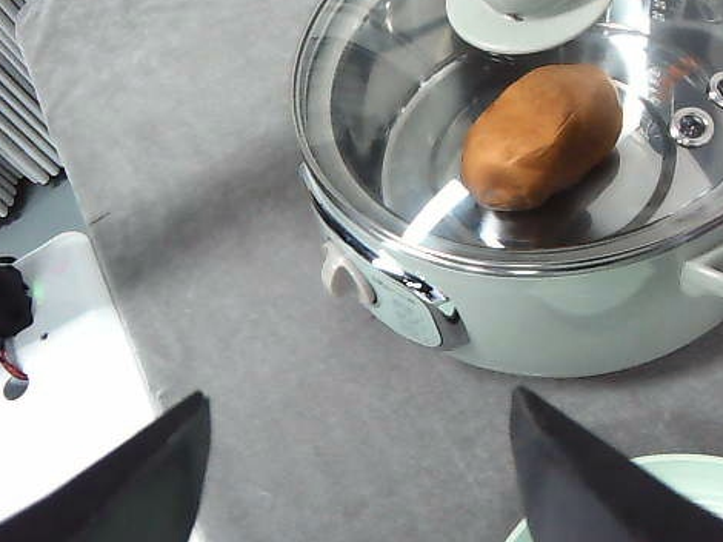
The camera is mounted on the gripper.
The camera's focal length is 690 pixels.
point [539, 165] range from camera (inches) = 13.4
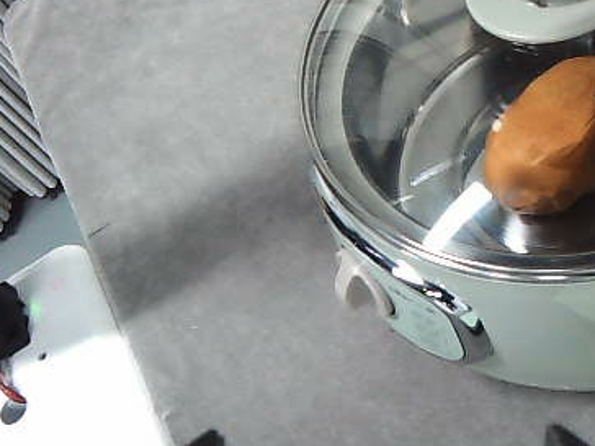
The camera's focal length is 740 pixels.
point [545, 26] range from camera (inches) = 11.0
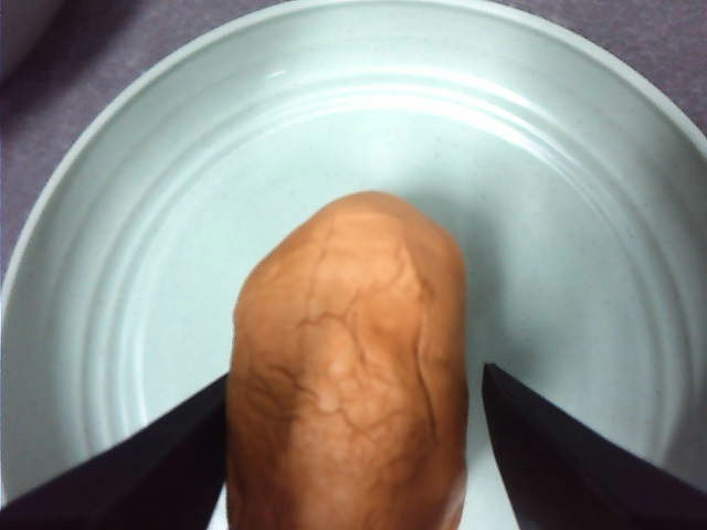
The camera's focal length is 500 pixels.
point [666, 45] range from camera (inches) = 5.8
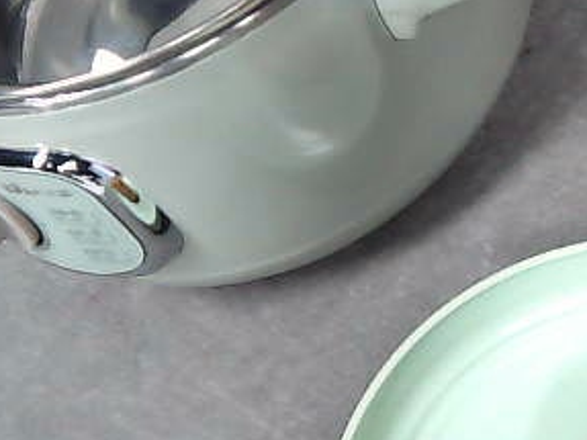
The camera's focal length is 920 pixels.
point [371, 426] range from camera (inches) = 11.9
